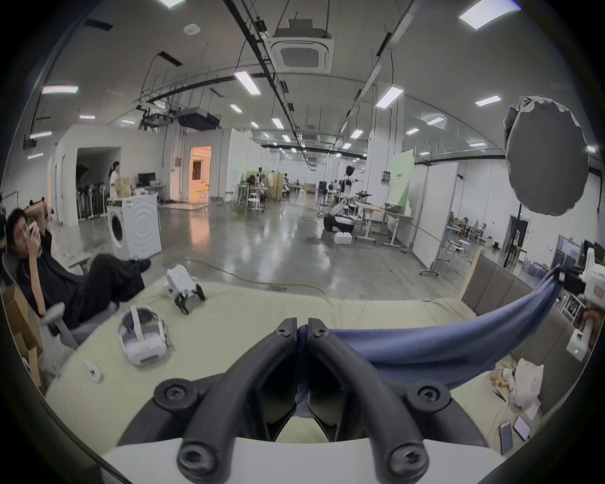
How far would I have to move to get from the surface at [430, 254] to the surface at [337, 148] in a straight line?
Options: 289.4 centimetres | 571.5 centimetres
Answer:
571.5 centimetres
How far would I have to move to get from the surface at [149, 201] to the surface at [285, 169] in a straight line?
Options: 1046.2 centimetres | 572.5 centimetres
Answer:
572.5 centimetres
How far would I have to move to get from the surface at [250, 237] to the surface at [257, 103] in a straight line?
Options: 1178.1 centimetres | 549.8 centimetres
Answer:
549.8 centimetres
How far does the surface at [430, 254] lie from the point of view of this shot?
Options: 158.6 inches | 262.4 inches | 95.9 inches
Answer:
95.9 inches
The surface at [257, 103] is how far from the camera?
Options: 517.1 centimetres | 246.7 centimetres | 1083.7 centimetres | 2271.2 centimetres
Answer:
517.1 centimetres
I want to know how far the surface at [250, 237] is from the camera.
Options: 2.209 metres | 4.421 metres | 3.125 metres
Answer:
3.125 metres
